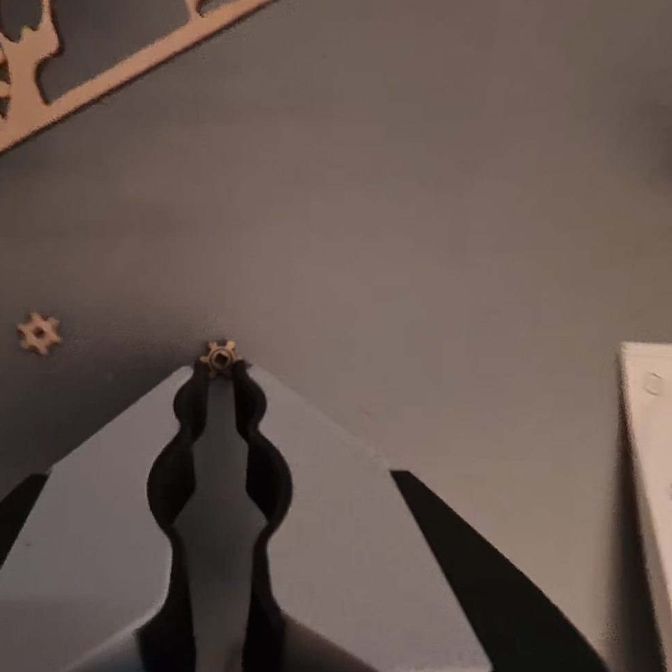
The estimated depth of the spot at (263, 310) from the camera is 16.2 centimeters.
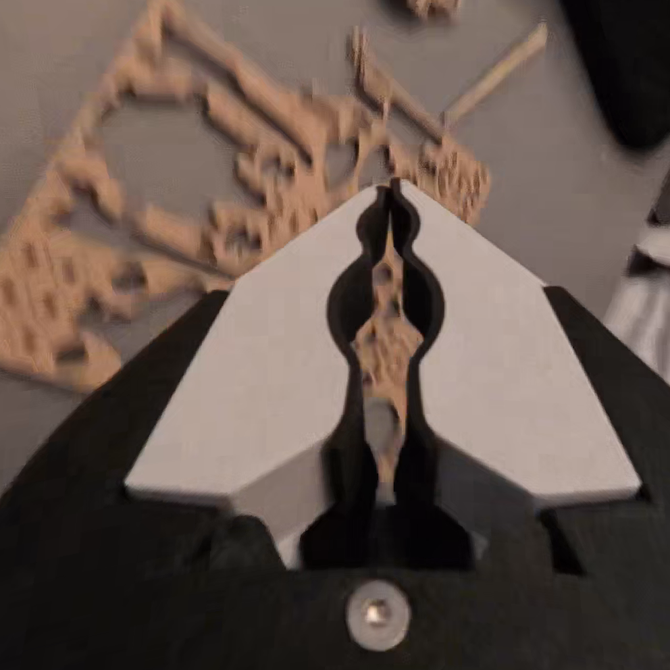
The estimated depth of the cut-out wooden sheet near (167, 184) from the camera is 20.5 centimeters.
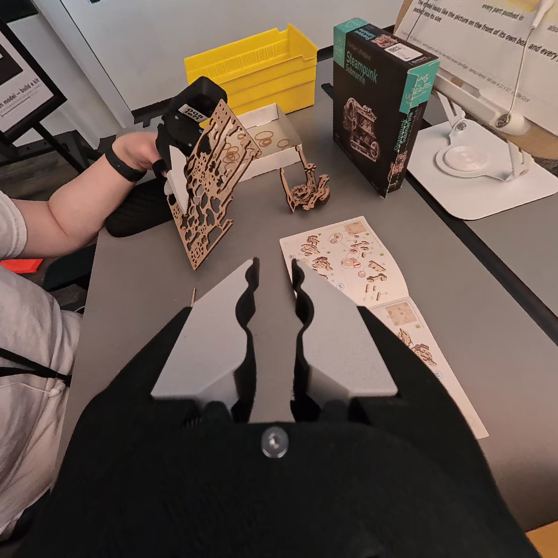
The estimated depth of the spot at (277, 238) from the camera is 38.7 centimeters.
